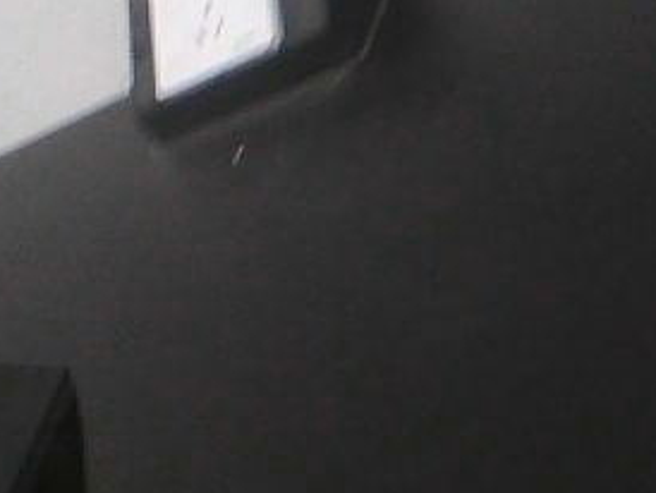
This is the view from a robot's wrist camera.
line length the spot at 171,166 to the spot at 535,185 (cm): 27.4
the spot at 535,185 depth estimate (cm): 41.6
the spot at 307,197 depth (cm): 51.9
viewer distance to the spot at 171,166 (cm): 64.0
